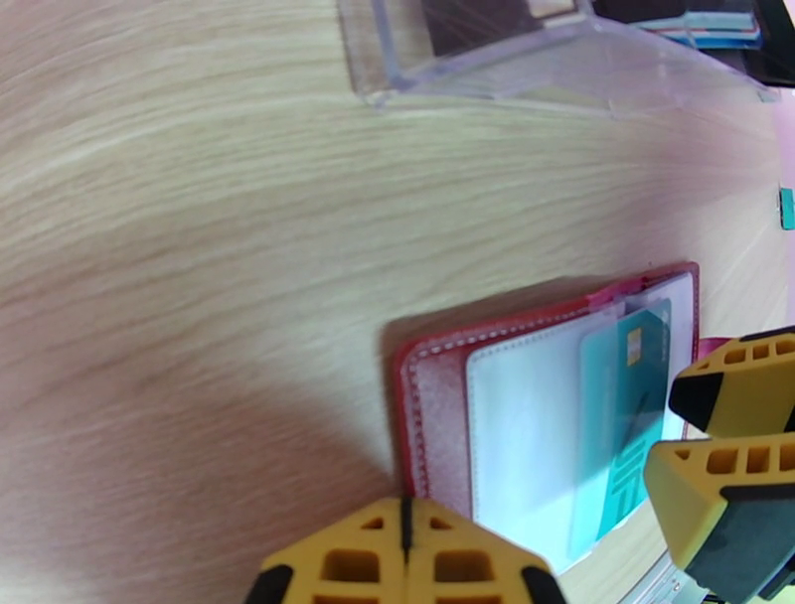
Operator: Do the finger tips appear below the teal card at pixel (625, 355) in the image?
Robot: yes
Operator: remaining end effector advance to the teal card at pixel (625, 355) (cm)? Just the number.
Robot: 3.7
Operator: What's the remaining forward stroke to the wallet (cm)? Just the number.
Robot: 1.9
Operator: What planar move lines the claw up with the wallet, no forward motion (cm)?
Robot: right 3.2, up 1.5
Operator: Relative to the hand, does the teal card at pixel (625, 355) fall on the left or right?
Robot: right
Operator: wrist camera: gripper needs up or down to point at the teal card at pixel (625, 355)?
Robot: up
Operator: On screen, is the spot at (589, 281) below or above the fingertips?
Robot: above
